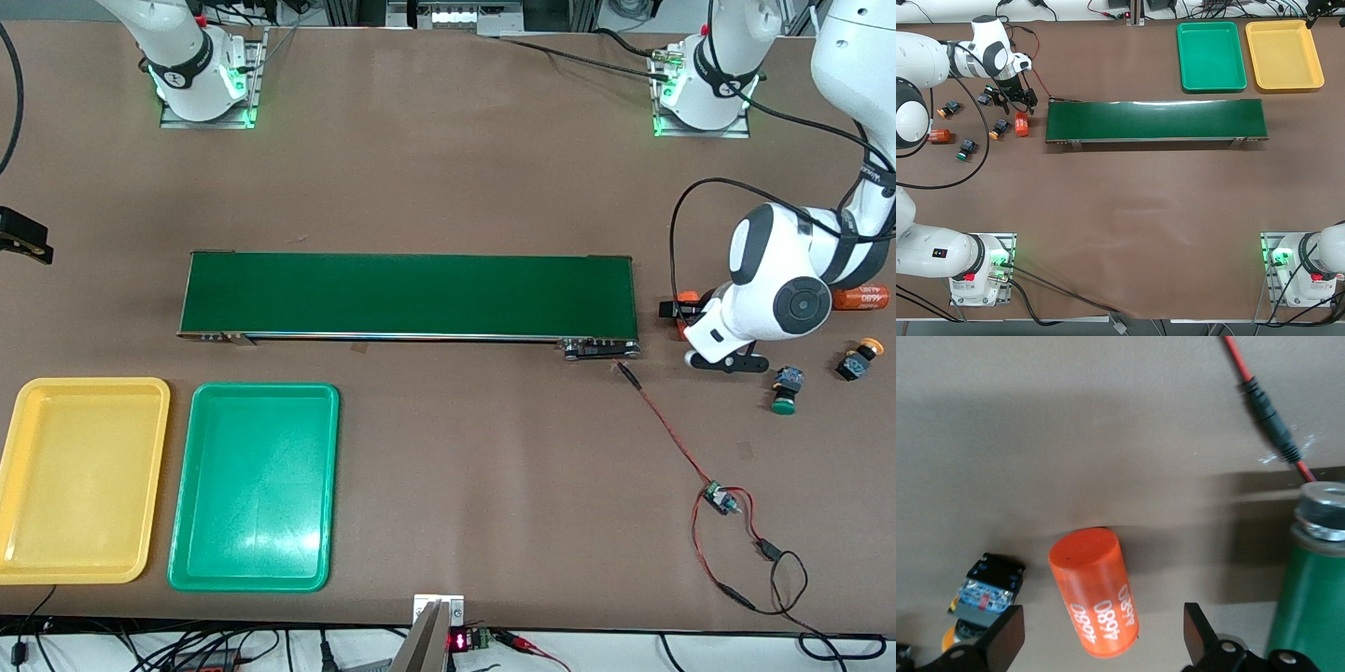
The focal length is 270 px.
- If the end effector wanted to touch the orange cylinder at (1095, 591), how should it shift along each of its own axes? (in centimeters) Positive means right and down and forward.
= -0.7, -1.0, 0.3
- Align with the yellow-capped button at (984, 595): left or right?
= left
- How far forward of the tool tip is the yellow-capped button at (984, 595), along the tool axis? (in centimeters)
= 2.0
